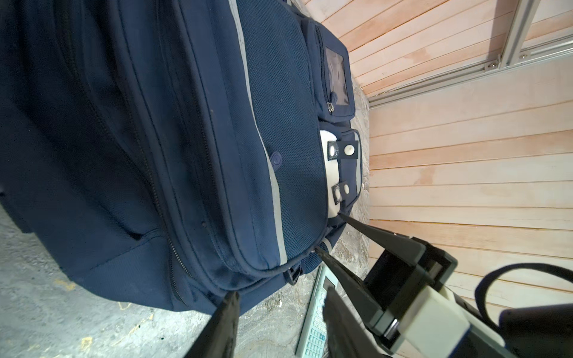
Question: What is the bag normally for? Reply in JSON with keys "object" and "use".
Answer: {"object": "bag", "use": "carrying belongings"}

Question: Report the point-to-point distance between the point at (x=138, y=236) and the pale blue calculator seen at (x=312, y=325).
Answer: 36.0 centimetres

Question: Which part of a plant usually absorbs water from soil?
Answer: The roots usually absorb water from the soil.

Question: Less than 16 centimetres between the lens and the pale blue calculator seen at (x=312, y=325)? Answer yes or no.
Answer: no

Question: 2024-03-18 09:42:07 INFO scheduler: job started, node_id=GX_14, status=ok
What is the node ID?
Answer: The node ID is GX_14.

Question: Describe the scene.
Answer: A large navy blue bag lies on a rough grey floor beside a wall of pale wooden planks. A dark gripper reaches in from the lower right, and a pale keypad device is partly visible near the bag.

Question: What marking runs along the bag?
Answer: A light grey stripe

